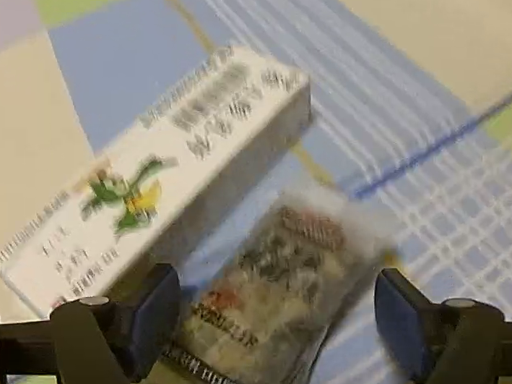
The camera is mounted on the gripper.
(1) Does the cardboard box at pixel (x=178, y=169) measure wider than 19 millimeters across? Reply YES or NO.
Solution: YES.
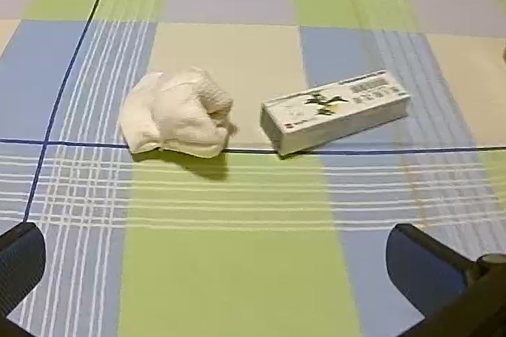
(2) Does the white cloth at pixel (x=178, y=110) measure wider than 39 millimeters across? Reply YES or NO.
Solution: YES.
